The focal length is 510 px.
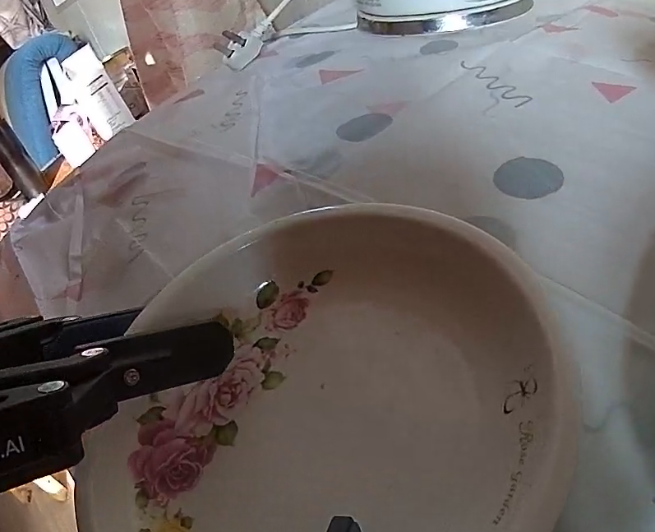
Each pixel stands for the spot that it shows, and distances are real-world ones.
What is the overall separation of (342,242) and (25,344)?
0.411 feet

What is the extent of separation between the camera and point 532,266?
170 millimetres

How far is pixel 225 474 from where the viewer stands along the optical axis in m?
0.149

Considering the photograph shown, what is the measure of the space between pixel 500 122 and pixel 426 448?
0.180 m

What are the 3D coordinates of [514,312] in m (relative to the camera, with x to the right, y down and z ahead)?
(0.052, 0.012, 0.134)

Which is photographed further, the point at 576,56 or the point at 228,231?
the point at 576,56

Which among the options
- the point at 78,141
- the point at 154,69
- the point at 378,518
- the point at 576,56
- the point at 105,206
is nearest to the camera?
the point at 378,518

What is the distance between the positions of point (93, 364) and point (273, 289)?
0.241 feet

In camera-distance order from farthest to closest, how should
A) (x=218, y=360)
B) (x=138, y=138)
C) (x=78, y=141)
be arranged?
(x=78, y=141) → (x=138, y=138) → (x=218, y=360)

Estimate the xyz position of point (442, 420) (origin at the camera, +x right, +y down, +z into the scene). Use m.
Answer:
(0.033, 0.044, 0.137)

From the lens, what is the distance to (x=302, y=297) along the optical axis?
0.181 meters

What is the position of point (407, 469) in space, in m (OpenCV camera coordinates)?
(0.022, 0.056, 0.132)

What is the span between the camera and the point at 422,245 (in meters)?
0.161

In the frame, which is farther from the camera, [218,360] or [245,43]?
[245,43]

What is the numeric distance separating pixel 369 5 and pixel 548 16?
0.146 metres

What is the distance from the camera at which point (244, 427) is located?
0.159 metres

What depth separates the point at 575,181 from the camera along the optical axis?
198mm

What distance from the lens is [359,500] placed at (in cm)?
13.0

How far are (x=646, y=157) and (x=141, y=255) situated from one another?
0.252m

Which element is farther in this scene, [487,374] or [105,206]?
[105,206]

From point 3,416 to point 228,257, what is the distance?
10.3 centimetres

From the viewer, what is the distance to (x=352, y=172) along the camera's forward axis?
0.247m

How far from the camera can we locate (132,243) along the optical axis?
0.891ft
